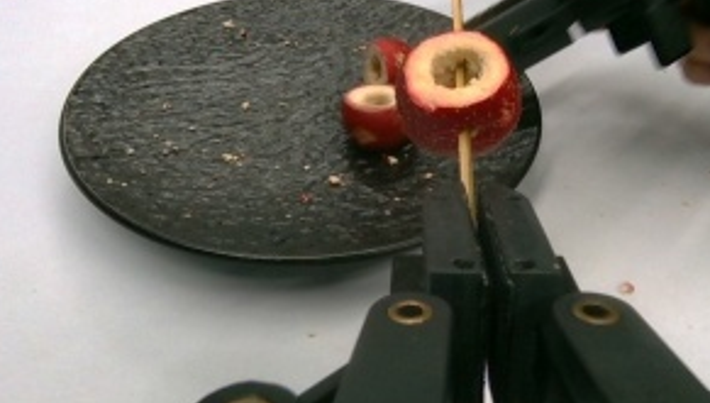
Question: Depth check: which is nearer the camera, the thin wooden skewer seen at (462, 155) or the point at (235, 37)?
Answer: The thin wooden skewer seen at (462, 155).

